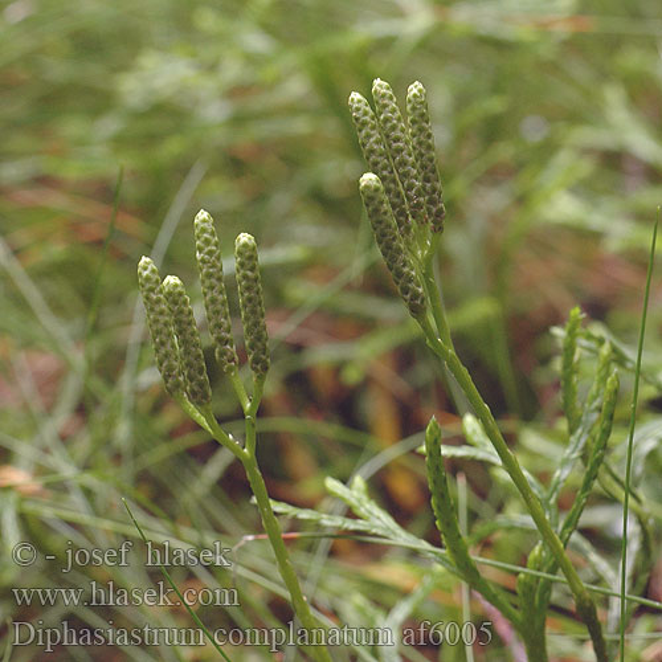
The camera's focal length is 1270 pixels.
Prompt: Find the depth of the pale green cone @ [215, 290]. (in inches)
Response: 6.8 in.

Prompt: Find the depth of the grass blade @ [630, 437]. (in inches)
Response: 6.6 in.

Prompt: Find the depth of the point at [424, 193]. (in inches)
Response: 6.7 in.

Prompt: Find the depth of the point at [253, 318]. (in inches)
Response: 6.7 in.

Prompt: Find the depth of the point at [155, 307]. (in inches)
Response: 6.8 in.

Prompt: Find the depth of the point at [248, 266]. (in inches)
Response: 6.6 in.

